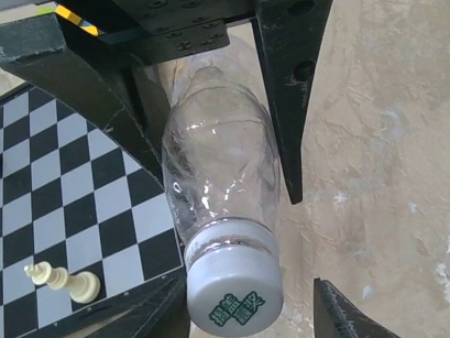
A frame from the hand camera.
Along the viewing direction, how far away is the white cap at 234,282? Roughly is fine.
About 12 cm.
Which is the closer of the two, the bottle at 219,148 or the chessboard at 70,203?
The bottle is nearer.
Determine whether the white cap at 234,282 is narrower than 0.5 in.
No
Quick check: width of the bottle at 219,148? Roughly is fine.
Probably around 4 cm.
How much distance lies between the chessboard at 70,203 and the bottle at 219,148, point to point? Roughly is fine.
About 30 cm apart.
